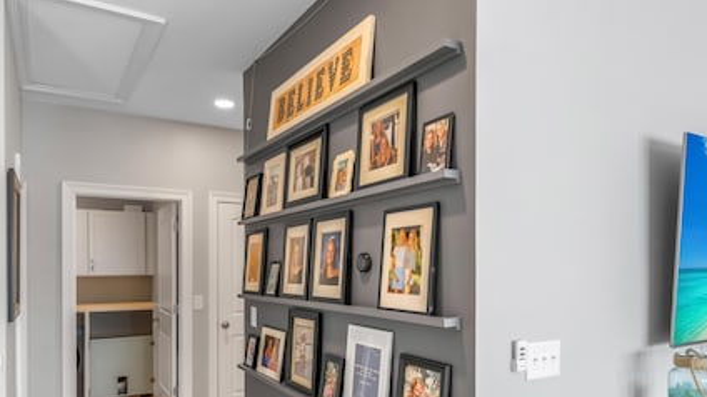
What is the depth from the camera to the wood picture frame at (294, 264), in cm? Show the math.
Edges: (298, 224), (293, 297)
Actual size across the view ≈ 34.6 cm
Size in pixels = √((298 − 293)² + (297 − 224)²) = 73 px
Focal length ≈ 510 px
Distance = focal length × actual size / size in pixels = 510 × 34.6 / 73 = 241.7 cm
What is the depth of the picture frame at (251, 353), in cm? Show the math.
Edges: (253, 332), (249, 368)
Actual size across the view ≈ 19.8 cm
Size in pixels = √((253 − 249)² + (368 − 332)²) = 36 px
Distance = focal length × actual size / size in pixels = 510 × 19.8 / 36 = 280.5 cm
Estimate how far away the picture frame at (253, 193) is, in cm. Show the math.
Edges: (254, 174), (248, 218)
Actual size across the view ≈ 25.2 cm
Size in pixels = √((254 − 248)² + (218 − 174)²) = 44 px
Distance = focal length × actual size / size in pixels = 510 × 25.2 / 44 = 292.1 cm
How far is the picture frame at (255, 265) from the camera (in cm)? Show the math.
Edges: (257, 230), (252, 293)
Actual size across the view ≈ 35.6 cm
Size in pixels = √((257 − 252)² + (293 − 230)²) = 63 px
Distance = focal length × actual size / size in pixels = 510 × 35.6 / 63 = 288.2 cm
